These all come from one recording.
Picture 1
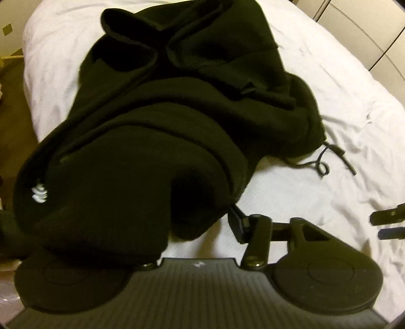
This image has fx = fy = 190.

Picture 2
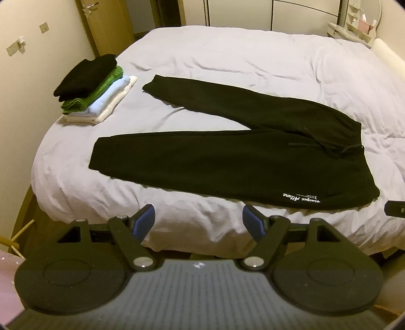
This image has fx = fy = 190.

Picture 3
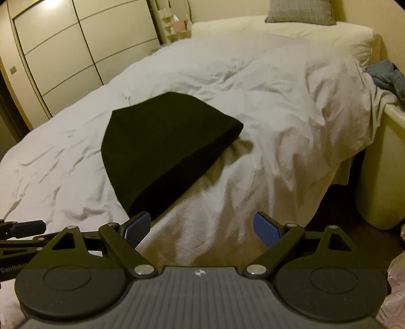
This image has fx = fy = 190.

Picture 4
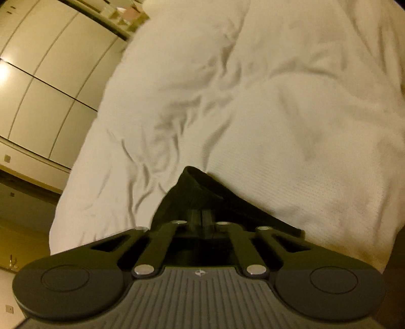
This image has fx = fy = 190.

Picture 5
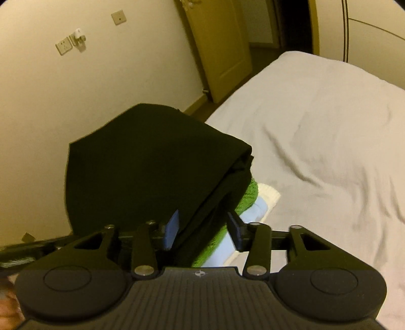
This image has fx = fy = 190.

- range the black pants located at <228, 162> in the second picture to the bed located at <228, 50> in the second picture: 73.9 cm
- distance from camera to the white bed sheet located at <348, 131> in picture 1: 35.1 cm
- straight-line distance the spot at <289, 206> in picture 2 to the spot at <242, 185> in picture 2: 12.8 cm
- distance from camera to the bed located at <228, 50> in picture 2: 89.8 cm
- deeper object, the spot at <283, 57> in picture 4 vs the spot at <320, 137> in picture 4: the spot at <283, 57> in picture 4
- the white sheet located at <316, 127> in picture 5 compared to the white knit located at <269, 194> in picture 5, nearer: the white knit
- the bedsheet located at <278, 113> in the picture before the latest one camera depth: 23.4 cm
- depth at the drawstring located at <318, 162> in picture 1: 25.7 cm
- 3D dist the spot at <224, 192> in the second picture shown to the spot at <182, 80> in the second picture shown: 52.3 cm
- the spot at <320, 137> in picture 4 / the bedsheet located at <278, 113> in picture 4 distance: 7.1 cm
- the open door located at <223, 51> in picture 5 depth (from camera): 144.2 cm
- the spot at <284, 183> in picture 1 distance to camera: 22.5 cm
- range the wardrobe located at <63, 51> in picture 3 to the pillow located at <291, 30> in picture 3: 220.7 cm
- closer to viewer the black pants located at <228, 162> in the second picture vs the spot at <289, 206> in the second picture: the spot at <289, 206> in the second picture
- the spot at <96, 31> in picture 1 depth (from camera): 27.7 cm
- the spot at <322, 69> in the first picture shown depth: 45.9 cm
